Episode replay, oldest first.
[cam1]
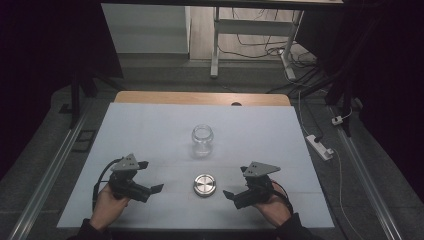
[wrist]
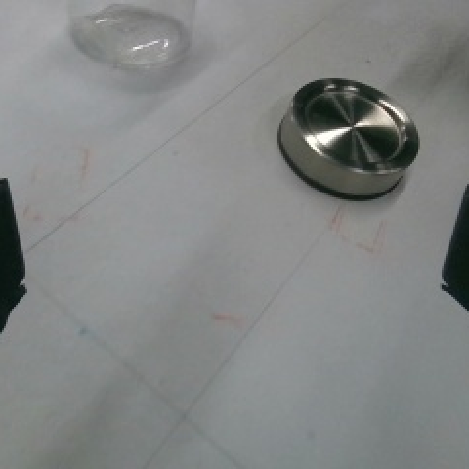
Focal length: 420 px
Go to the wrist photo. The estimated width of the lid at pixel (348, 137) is 6.6 cm.
